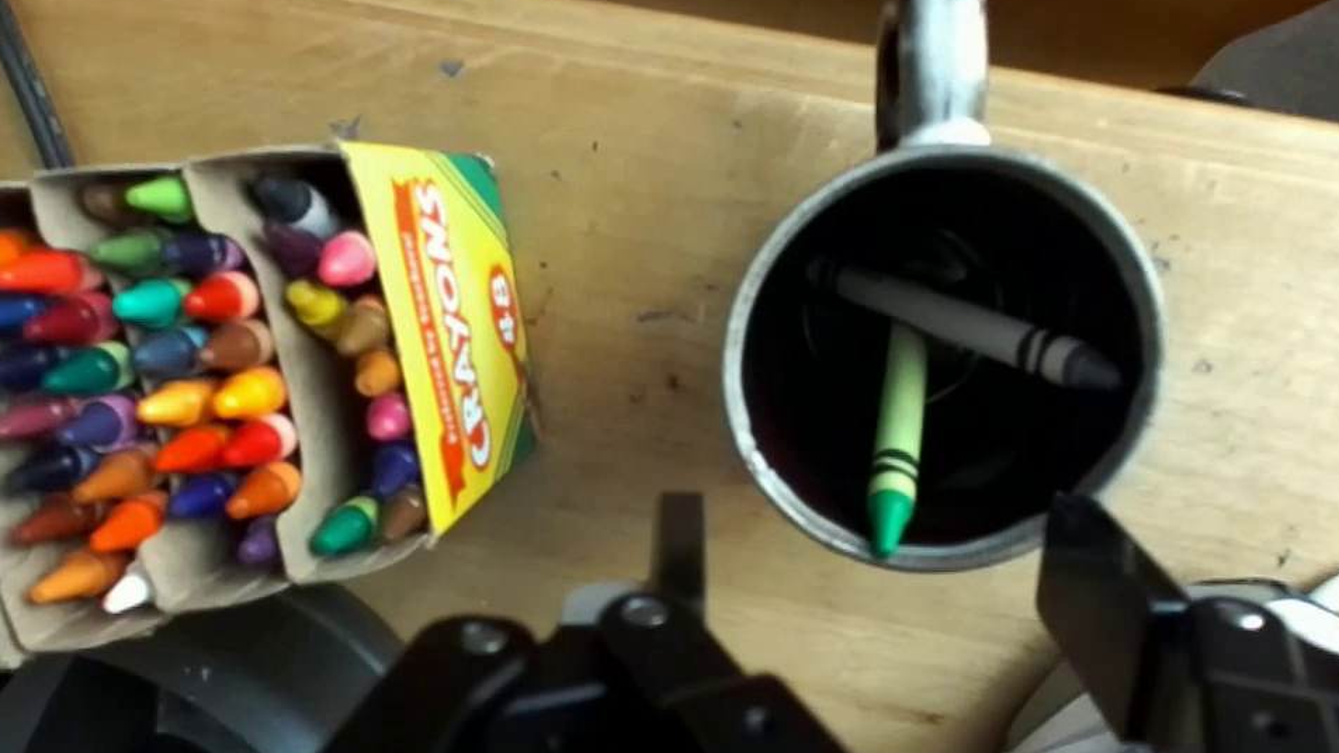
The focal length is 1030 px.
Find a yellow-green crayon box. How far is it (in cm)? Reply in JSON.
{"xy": [427, 191], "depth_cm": 21.2}
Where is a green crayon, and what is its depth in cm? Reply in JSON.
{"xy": [883, 476], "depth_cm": 18.9}
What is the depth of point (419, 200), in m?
0.20
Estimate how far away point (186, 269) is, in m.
0.17
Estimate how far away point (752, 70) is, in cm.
25.0
